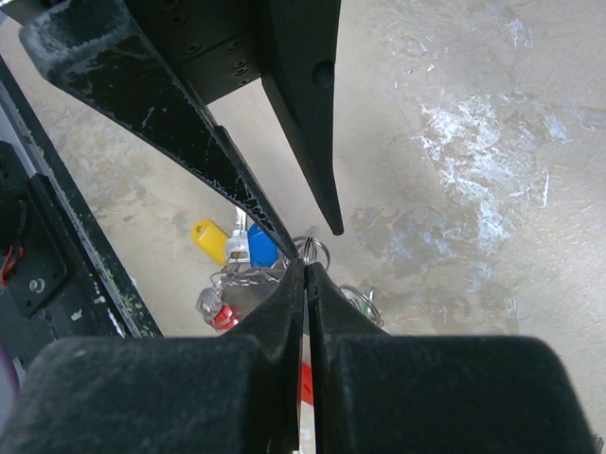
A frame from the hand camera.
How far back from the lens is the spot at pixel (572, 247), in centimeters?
Approximately 21.5 centimeters.
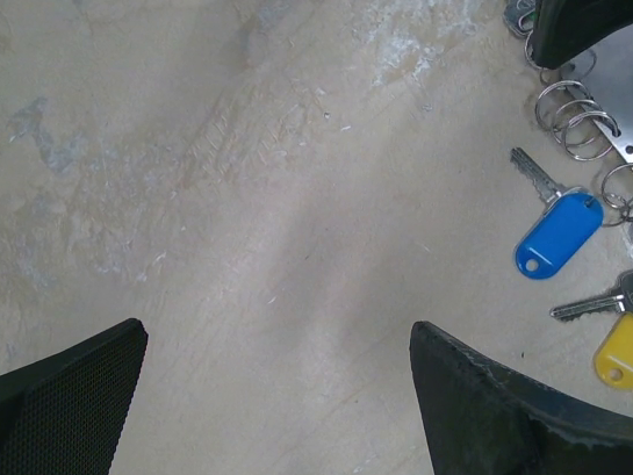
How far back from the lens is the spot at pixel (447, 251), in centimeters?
Approximately 23.9 centimeters.
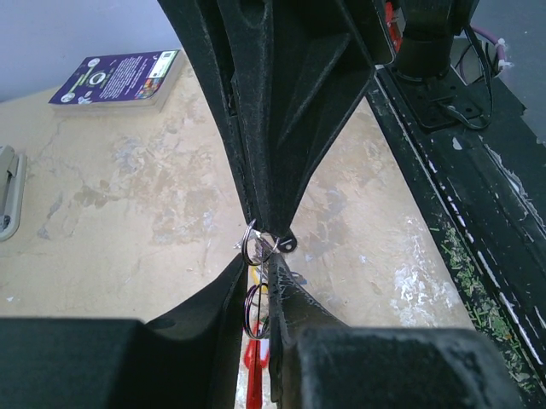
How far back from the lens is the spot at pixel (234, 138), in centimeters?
Approximately 11.7 centimeters.
